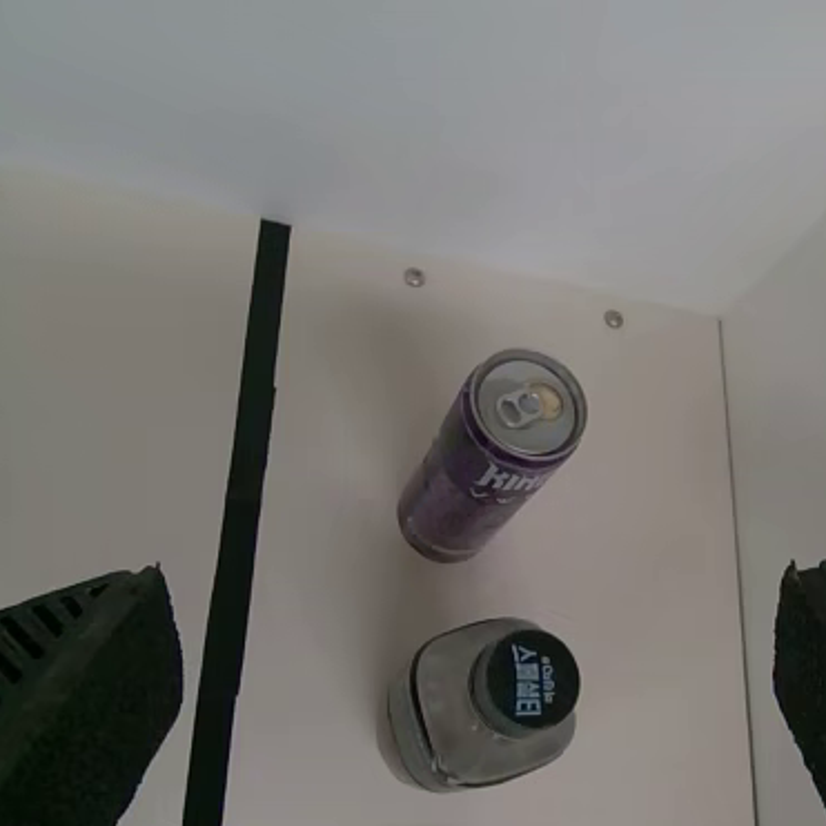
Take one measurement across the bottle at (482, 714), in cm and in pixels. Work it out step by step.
Real size ≈ 6.7 cm
Opposite edges: (482, 622), (482, 787)
Size in the image = 787 - 622 = 165 px
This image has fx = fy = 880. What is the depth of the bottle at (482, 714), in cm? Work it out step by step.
Distance = focal length · real size / size in the image = 880 · 6.7 / 165 = 35.7 cm
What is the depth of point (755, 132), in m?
0.477
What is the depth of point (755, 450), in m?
0.576
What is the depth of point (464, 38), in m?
0.423
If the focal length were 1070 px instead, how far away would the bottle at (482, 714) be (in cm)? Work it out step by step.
Distance = focal length · real size / size in the image = 1070 · 6.7 / 165 = 43.4 cm
